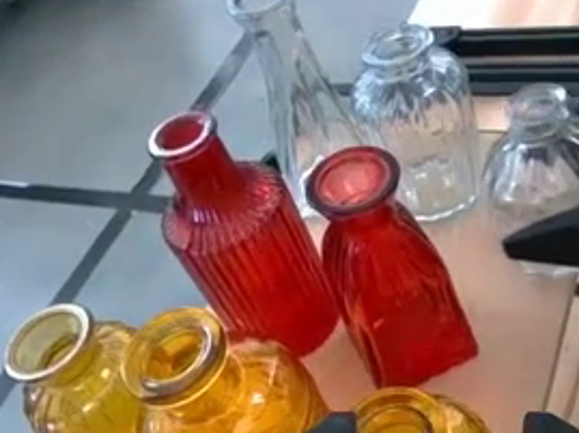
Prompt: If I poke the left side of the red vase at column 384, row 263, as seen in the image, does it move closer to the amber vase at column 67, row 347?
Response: No

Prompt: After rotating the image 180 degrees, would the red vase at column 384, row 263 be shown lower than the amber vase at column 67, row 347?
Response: Yes

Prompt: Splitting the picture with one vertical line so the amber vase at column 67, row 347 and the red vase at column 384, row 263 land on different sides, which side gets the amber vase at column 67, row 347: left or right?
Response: Left

